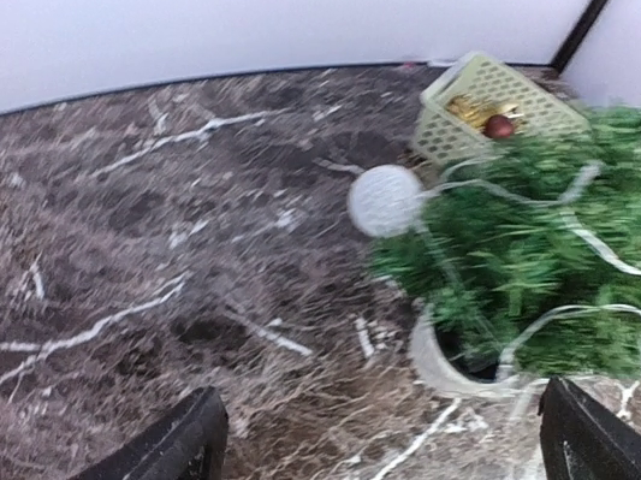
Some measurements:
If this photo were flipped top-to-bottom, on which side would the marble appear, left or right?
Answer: Left
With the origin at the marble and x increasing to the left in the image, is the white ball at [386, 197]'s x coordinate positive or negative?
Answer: Negative
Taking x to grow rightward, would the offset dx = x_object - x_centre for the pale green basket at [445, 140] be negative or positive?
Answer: Positive
